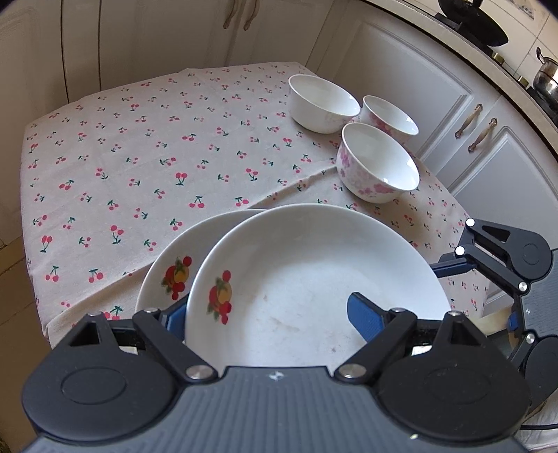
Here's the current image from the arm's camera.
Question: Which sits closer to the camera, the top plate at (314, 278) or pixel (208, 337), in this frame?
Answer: The closer one is pixel (208, 337).

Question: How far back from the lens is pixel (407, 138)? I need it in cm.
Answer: Around 35.4 cm.

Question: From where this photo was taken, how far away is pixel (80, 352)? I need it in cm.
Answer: Its depth is about 5.7 cm.

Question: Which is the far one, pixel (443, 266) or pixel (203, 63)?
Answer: Pixel (203, 63), I'd say.

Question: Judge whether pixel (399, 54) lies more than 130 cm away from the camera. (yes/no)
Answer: No.

